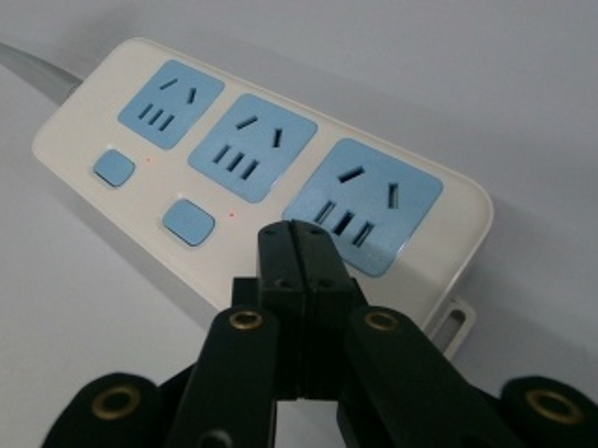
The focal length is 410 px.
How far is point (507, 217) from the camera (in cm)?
13.1
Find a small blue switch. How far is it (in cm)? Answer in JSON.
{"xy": [189, 221], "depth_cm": 12.9}
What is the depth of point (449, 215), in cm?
10.7
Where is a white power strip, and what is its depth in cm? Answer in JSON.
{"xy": [200, 159], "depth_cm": 13.8}
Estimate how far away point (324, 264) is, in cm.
8.0
